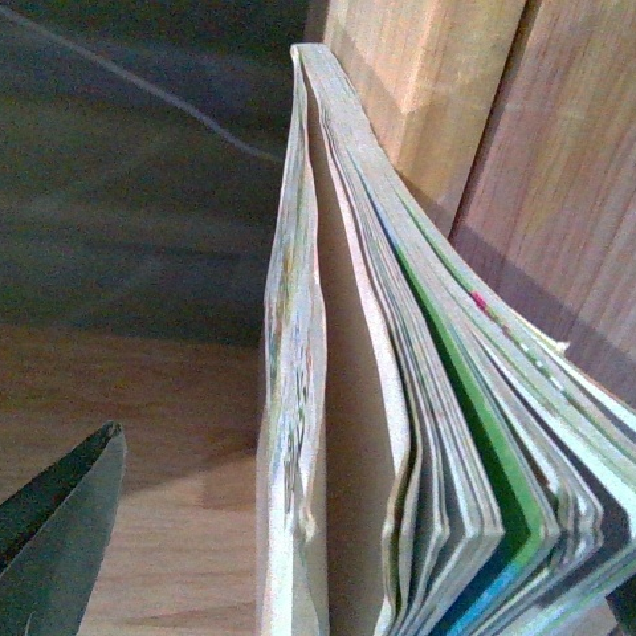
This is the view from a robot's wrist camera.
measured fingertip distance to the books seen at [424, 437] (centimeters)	2.8
